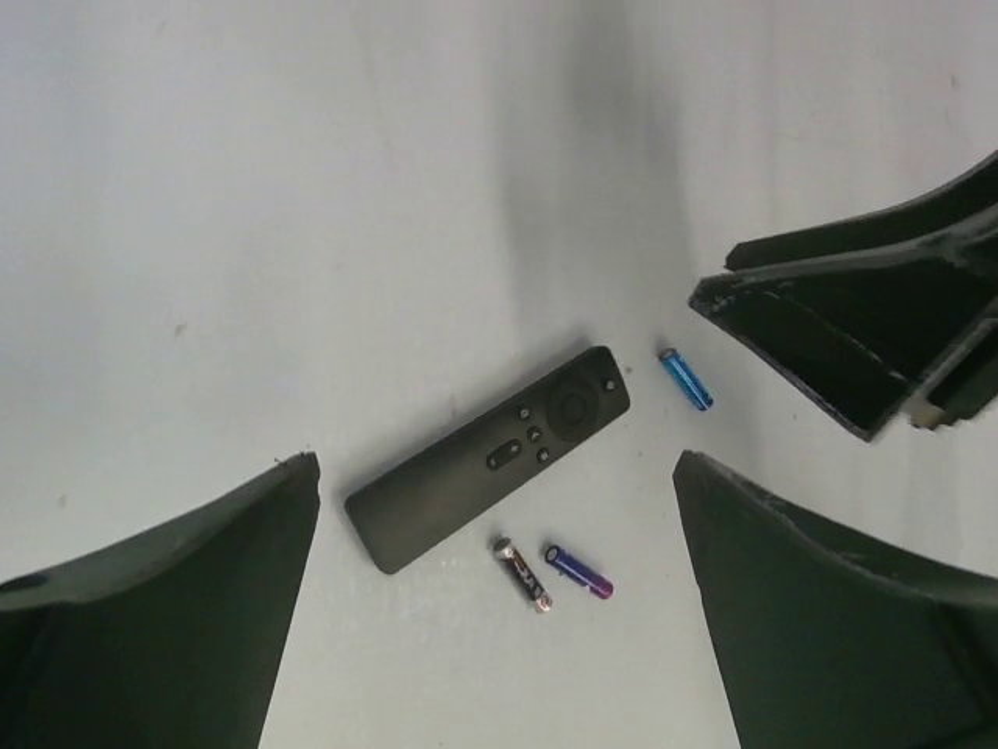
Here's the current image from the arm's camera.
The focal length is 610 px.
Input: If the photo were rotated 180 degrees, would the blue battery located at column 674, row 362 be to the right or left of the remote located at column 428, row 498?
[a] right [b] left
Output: b
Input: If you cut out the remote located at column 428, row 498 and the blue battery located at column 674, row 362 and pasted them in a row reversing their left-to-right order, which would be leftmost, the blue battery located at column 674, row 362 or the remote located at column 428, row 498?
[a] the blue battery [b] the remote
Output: a
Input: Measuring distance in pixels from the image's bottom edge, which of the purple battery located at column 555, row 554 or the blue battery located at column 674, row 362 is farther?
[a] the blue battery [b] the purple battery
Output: a
